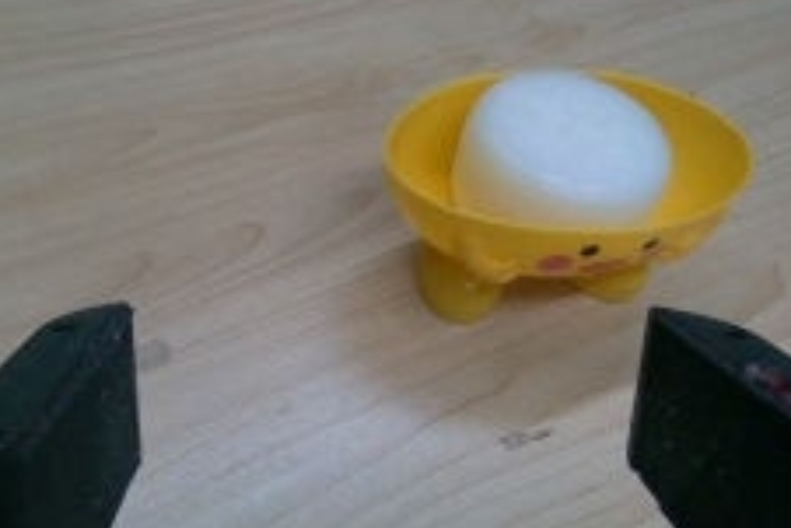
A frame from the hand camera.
is the white ball thinner than 4.7 cm across
No
Can you tell how far the white ball is from the camera (cm)?
22.7 cm
Say the depth of the yellow bowl. Give it in cm.
22.8 cm
